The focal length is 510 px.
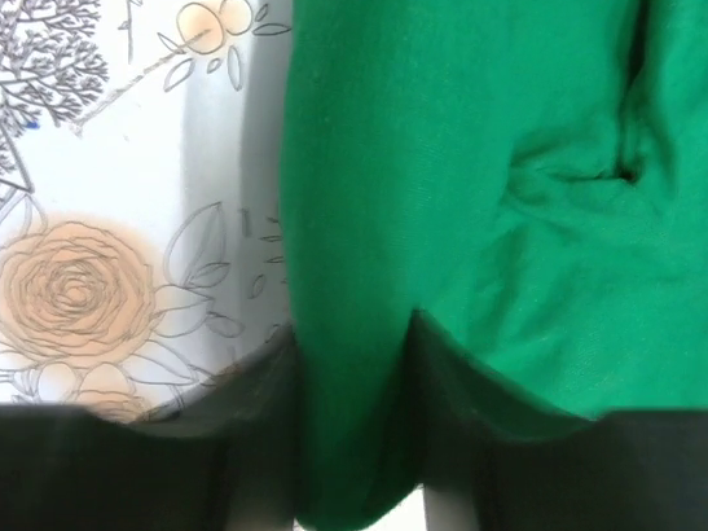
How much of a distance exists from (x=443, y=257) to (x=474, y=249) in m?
0.02

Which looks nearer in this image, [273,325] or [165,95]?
[165,95]

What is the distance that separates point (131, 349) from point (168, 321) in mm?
12

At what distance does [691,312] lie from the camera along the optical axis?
7.31 inches

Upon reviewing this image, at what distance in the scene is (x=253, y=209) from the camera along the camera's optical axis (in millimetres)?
145

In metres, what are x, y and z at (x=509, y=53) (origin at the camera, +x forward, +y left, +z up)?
(0.145, -0.045, 0.061)

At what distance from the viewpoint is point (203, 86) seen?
134 mm

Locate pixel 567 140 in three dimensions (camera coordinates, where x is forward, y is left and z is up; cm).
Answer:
(15.6, -6.7, 3.9)

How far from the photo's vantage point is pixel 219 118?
5.41 inches

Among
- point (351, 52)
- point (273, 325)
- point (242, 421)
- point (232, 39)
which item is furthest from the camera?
point (273, 325)

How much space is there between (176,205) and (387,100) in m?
0.06

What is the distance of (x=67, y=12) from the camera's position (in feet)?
0.40

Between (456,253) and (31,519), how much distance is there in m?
0.12

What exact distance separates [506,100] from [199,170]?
0.09m

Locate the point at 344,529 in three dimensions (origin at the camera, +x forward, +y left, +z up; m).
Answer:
(0.114, 0.002, -0.059)

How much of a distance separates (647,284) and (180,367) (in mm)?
158

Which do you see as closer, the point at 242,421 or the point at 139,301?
the point at 242,421

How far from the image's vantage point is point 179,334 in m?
0.15

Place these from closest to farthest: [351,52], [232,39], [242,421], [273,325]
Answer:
1. [242,421]
2. [351,52]
3. [232,39]
4. [273,325]

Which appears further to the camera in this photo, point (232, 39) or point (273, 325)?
point (273, 325)

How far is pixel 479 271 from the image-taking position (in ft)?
0.51

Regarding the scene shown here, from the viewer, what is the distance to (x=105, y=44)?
0.412ft

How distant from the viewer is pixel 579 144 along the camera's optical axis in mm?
156
